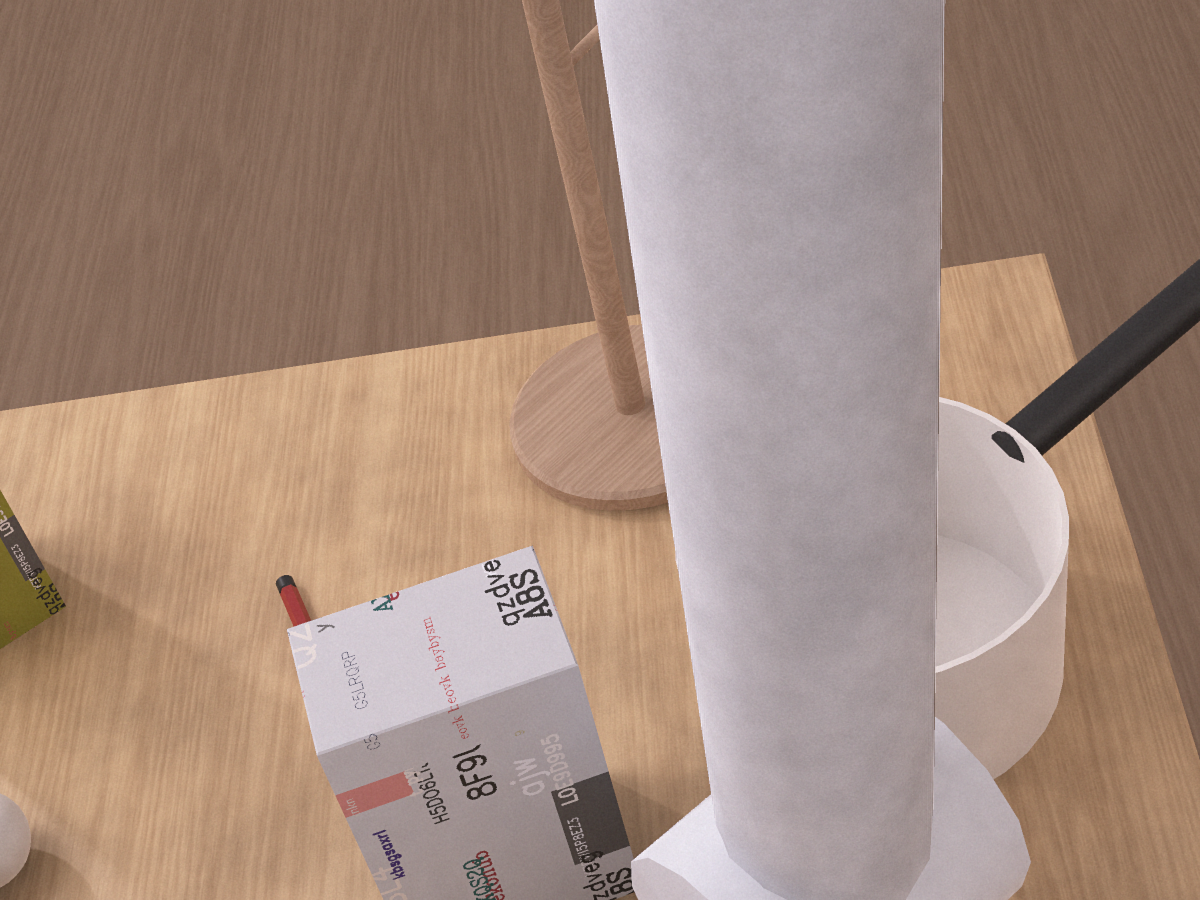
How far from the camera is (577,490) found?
3.307 feet

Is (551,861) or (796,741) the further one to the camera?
(551,861)

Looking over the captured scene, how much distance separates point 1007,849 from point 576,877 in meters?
0.202

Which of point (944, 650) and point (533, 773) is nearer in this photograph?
point (533, 773)

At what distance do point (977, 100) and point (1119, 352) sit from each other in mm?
1437

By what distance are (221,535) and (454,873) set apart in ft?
1.025

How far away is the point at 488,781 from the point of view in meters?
0.769

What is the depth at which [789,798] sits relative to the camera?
621 mm

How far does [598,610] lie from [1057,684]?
228 millimetres

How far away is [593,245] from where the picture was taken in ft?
3.139

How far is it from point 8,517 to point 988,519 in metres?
0.484

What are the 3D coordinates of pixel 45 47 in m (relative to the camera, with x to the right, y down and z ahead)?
(-0.768, -0.557, 2.700)

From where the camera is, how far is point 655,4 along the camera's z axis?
401 mm

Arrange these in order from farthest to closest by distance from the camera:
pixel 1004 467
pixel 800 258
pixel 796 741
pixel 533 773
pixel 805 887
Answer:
pixel 1004 467, pixel 533 773, pixel 805 887, pixel 796 741, pixel 800 258

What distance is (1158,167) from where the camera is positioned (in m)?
2.119

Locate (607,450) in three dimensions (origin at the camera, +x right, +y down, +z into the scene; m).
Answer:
(0.004, 0.000, 1.023)

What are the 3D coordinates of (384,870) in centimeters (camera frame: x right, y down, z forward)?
(-8.7, 17.0, 78.7)

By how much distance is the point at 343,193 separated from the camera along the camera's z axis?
2.341 metres

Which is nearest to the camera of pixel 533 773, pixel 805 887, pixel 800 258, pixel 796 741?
pixel 800 258

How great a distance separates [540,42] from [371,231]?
1.427 metres

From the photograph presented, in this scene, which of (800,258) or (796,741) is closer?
(800,258)

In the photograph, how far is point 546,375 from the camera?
1072mm

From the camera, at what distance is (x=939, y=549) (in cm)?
95.1
